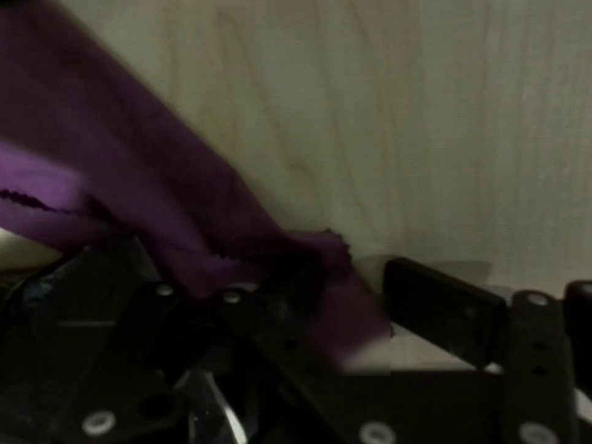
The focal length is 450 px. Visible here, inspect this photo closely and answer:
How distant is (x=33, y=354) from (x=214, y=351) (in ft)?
0.26

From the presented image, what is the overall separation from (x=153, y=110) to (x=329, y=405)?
0.10 m

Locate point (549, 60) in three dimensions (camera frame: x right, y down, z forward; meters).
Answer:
(0.069, -0.044, 0.129)

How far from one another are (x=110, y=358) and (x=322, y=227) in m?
0.08

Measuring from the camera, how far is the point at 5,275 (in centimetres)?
16.5

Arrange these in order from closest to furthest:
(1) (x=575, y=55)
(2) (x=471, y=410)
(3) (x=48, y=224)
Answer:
(2) (x=471, y=410) < (1) (x=575, y=55) < (3) (x=48, y=224)

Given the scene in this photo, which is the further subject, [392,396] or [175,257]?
[175,257]

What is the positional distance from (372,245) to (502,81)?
0.06 m

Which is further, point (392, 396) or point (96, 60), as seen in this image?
point (96, 60)

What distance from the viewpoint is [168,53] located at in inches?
5.26

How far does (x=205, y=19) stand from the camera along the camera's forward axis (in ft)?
0.42

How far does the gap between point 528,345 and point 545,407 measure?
0.073 ft

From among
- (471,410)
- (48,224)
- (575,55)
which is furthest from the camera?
(48,224)

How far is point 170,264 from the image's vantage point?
0.15 meters

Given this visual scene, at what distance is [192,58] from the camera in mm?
134

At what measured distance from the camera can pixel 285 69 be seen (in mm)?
134

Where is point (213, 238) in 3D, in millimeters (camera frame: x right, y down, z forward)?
(-29, 6, 153)

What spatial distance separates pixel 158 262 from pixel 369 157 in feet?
0.26

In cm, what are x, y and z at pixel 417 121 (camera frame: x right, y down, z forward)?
(3.6, -3.0, 13.8)

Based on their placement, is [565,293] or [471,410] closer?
[471,410]

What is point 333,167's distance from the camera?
145mm

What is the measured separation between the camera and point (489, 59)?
0.13 metres

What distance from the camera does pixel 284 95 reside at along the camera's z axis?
0.448ft
